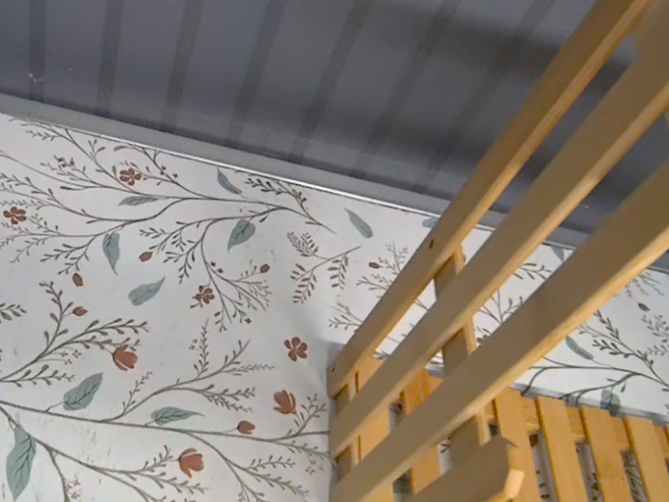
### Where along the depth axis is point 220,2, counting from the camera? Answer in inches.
approximately 18.6 inches

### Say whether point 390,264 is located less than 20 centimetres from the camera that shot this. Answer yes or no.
no

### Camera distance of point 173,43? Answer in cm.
approximately 49.3 centimetres

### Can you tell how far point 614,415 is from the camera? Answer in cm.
approximately 52.2 centimetres

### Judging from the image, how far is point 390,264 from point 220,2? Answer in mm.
approximately 220 millimetres

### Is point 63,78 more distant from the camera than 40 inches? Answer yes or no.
no

